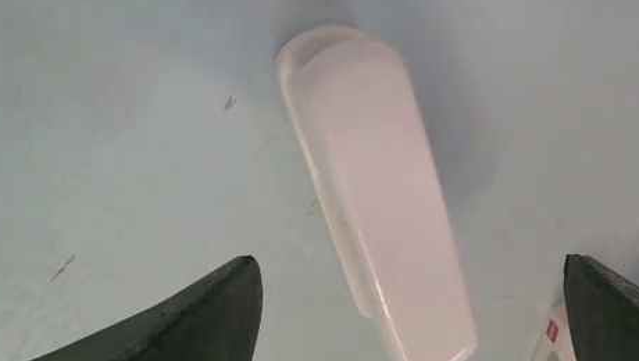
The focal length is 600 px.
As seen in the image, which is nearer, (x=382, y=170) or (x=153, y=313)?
(x=153, y=313)

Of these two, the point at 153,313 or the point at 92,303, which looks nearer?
the point at 153,313

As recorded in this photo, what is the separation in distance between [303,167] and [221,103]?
0.03 meters

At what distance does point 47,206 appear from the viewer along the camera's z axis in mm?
174

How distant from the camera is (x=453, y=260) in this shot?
16.5 centimetres

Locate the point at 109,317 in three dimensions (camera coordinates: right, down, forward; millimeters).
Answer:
(-63, 42, 193)

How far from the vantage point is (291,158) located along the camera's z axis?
7.41 inches

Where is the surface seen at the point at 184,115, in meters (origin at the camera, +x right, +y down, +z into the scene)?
(-0.036, -0.018, 0.174)

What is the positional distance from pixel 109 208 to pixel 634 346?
14.2cm

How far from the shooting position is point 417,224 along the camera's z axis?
157 mm

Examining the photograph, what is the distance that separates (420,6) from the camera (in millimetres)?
180

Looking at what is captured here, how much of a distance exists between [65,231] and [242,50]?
0.07 meters

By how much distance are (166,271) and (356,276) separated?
0.06 meters

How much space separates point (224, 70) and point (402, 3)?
0.182ft

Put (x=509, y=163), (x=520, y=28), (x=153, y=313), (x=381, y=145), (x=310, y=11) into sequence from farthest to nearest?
(x=509, y=163)
(x=520, y=28)
(x=310, y=11)
(x=381, y=145)
(x=153, y=313)

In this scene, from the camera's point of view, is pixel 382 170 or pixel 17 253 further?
pixel 17 253

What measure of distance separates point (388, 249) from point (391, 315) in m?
0.02

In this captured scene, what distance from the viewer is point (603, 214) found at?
0.785 ft

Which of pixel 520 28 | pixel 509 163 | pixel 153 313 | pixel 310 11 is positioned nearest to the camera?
pixel 153 313

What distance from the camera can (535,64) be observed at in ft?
0.65

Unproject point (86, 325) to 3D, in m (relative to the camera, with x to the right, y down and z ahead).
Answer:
(-0.069, 0.044, 0.192)

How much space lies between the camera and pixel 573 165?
0.732 ft

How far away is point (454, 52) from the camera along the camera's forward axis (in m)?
0.19
